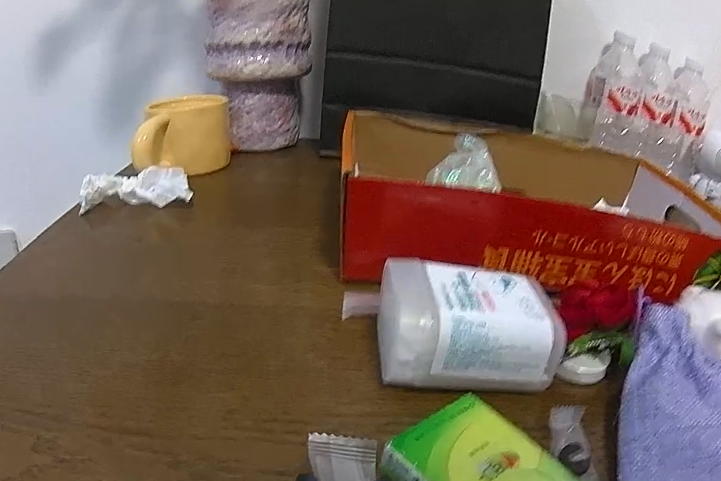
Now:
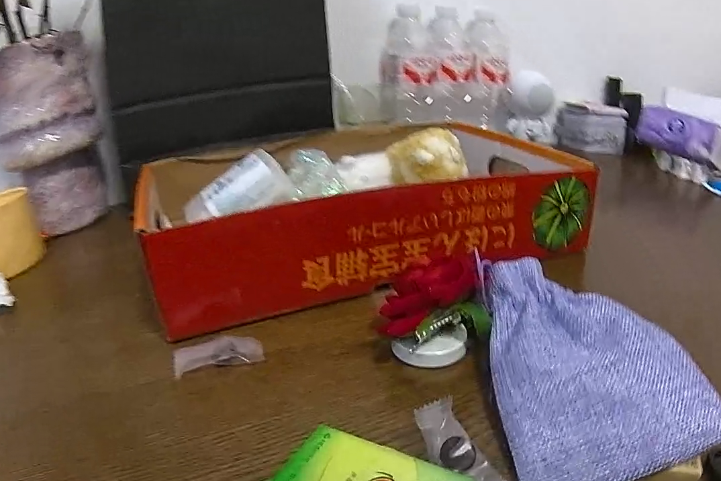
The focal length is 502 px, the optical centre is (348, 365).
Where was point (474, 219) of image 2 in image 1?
[643, 259]
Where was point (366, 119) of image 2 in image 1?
[562, 131]
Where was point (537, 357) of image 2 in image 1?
[666, 400]
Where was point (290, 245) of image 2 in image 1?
[478, 228]
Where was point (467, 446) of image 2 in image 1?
[583, 456]
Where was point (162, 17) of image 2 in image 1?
out of view
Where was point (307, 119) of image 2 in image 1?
[506, 115]
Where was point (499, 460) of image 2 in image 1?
[605, 479]
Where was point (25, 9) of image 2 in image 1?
out of view
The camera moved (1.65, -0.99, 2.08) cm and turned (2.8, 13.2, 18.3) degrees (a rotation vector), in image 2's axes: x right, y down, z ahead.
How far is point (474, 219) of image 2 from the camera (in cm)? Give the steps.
In image 1: (643, 259)
Lens distortion: too large to triangulate
Depth ≈ 31.5 cm
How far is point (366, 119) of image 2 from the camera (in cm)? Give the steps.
In image 1: (562, 131)
Lens distortion: too large to triangulate
Depth ≈ 64.5 cm
